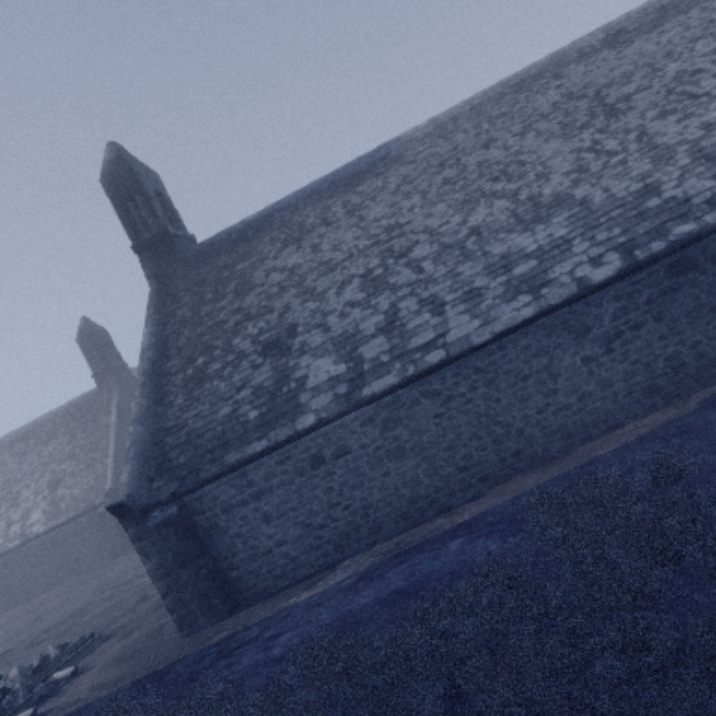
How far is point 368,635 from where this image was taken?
28.8 ft

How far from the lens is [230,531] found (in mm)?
13118

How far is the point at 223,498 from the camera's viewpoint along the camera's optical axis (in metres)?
13.1

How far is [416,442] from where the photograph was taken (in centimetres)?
1233

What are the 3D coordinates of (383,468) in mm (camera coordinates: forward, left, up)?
(12481, -560, -2313)

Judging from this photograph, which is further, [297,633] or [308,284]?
[308,284]

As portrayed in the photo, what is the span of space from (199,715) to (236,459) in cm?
524

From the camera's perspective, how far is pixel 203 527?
1321cm

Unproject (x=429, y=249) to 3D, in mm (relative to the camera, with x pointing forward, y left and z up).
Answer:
(14183, -1753, 2620)

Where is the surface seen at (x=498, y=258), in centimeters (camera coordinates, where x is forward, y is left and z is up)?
(1296, -314, 221)

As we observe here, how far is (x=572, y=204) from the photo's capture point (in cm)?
1293

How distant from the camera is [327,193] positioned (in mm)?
17963

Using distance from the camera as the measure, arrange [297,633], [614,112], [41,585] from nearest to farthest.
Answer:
[297,633], [614,112], [41,585]

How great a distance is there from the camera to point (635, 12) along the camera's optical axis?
1671cm

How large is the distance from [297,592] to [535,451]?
5613 millimetres

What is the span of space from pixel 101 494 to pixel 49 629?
10261 mm

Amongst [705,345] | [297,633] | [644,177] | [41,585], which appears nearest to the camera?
[297,633]

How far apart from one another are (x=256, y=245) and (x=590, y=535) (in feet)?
43.5

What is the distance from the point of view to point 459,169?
15.7 metres

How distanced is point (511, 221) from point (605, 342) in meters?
3.72

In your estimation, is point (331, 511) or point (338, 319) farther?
point (338, 319)

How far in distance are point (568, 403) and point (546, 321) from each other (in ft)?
5.66

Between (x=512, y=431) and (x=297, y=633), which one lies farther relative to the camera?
(x=512, y=431)
